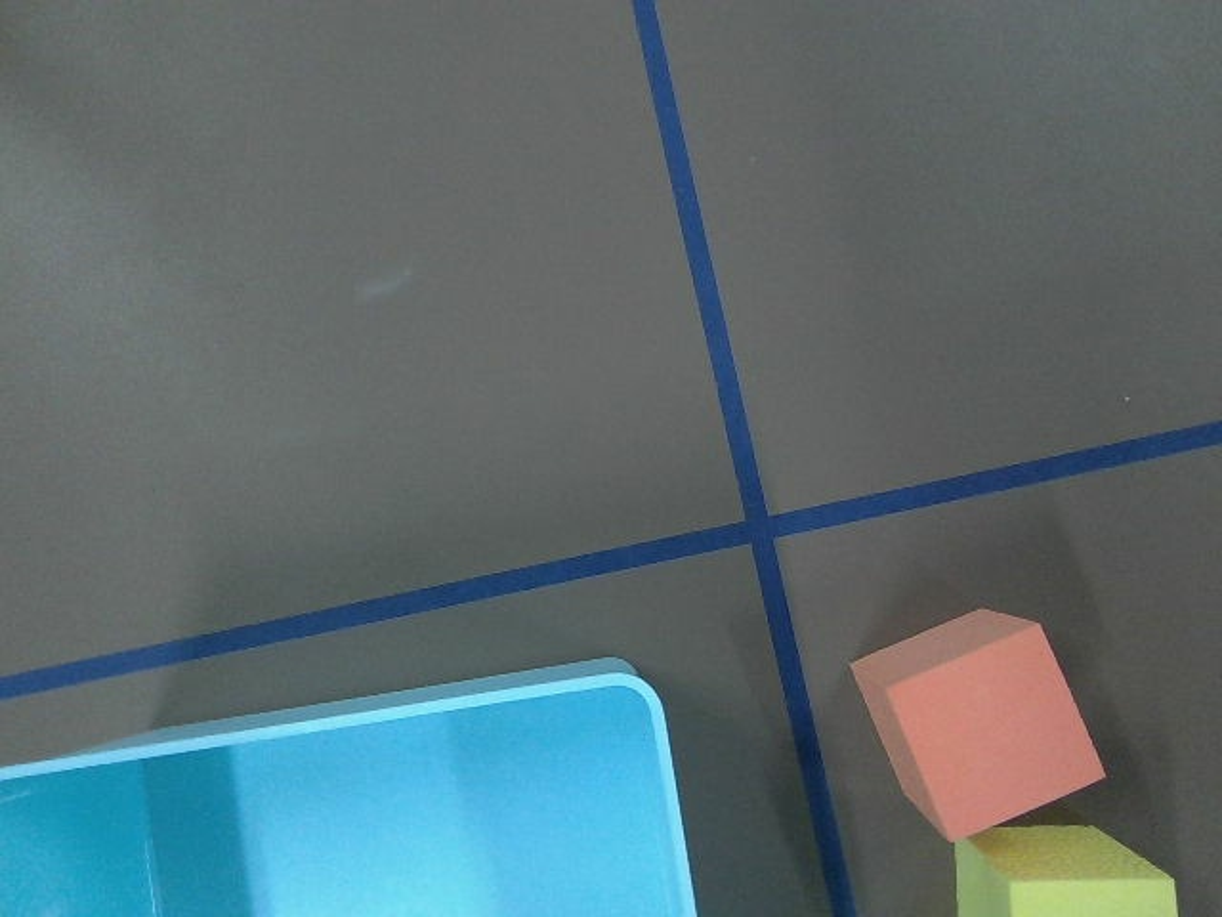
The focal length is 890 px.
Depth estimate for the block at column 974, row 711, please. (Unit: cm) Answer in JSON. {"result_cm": 33.0}
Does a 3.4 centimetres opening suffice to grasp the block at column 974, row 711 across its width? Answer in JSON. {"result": false}
